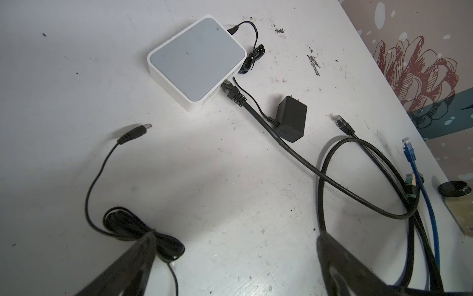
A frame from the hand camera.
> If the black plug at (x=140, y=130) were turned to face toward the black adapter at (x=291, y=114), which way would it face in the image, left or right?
Right
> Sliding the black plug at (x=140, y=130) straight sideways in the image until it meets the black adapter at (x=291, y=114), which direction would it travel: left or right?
Right
